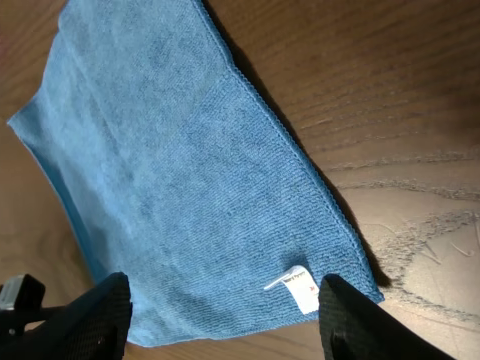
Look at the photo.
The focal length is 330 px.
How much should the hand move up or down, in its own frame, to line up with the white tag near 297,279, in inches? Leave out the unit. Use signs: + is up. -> -2.2
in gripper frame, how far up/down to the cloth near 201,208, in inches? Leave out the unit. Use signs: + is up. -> -1.6
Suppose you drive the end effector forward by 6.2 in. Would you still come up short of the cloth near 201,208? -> No.
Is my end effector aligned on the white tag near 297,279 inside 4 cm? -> No.
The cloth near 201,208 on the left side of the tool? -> Yes.
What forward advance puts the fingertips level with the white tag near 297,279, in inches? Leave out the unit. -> 2.8
